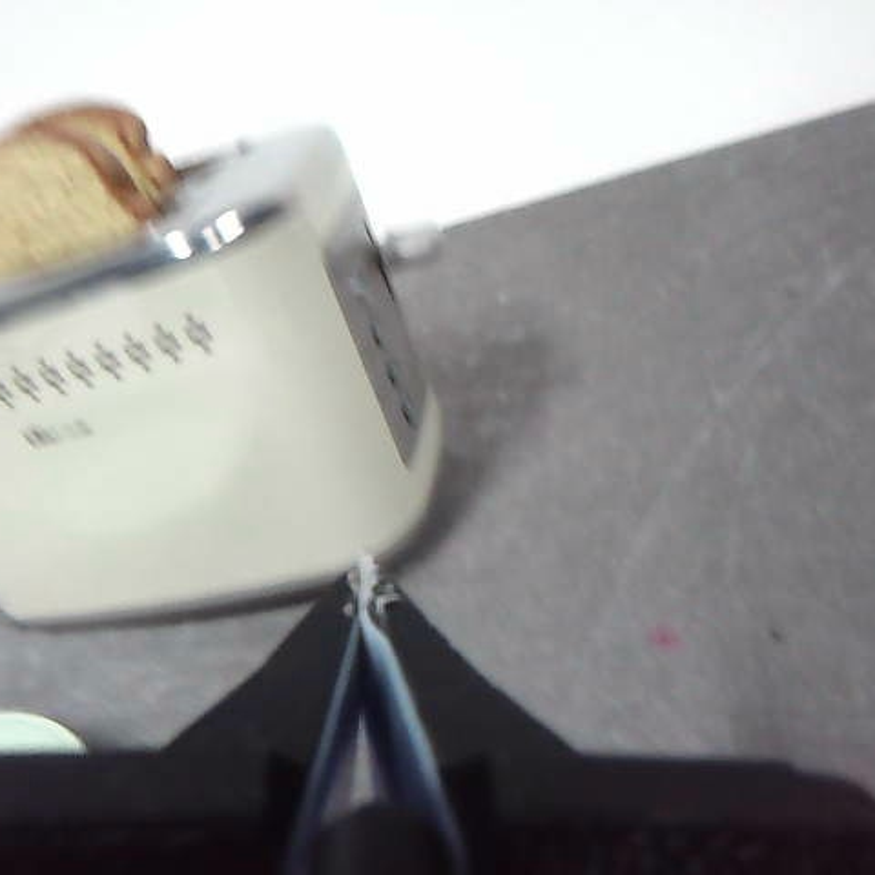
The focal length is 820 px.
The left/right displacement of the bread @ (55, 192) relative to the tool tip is 132 millimeters to the left.
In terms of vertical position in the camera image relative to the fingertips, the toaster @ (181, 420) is further up.
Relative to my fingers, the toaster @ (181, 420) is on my left.
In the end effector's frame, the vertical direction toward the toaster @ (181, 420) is down.
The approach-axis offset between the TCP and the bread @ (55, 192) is 253 millimeters.
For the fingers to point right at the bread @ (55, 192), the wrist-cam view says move up.
